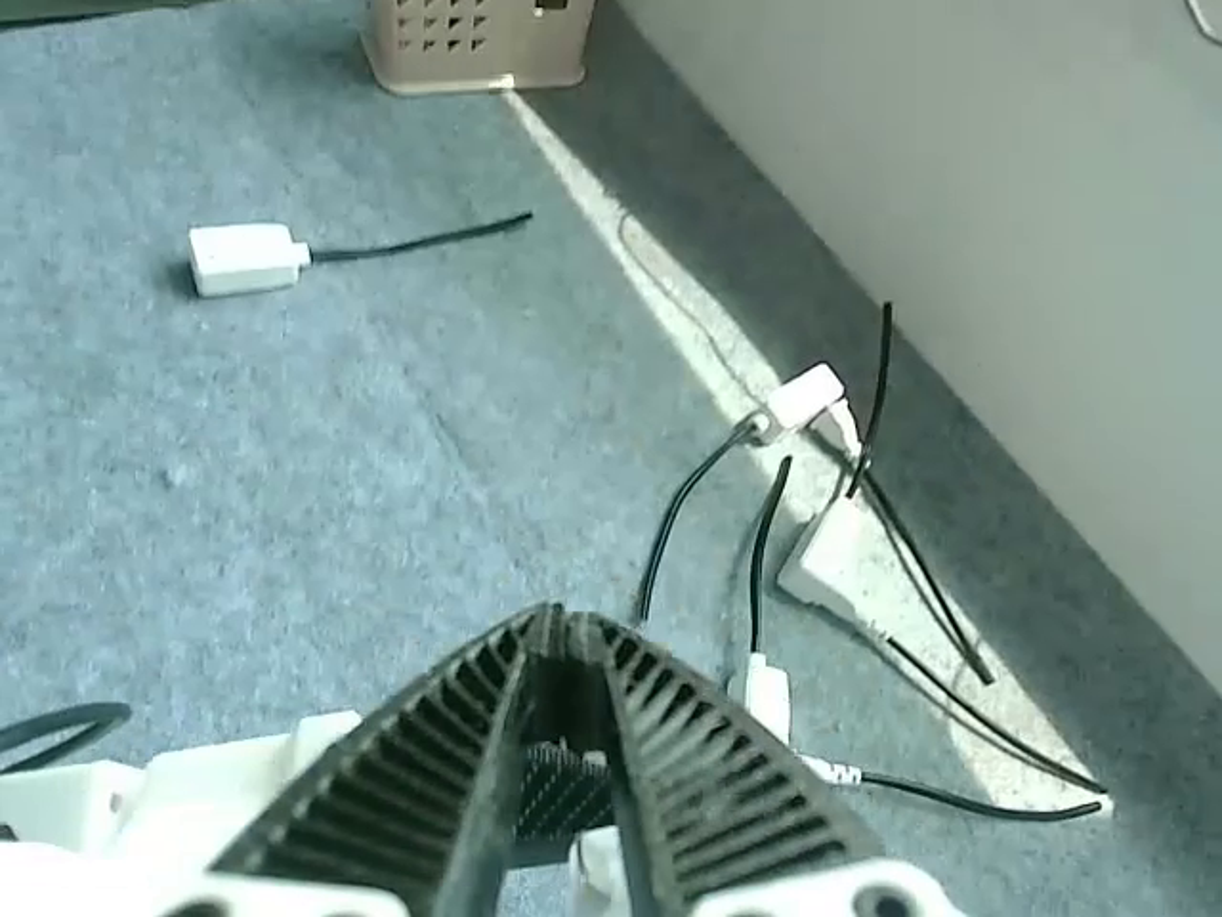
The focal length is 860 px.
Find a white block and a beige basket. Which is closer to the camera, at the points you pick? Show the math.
White block: at (825, 554), depth ≈ 41.1 cm
Beige basket: at (476, 41), depth ≈ 53.5 cm
Comparison: 41.1 < 53.5
Closer to the camera: white block
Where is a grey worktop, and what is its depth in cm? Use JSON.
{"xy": [289, 478], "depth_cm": 39.6}
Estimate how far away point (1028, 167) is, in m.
0.436
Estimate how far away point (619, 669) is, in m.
0.111
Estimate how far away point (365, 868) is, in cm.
7.9
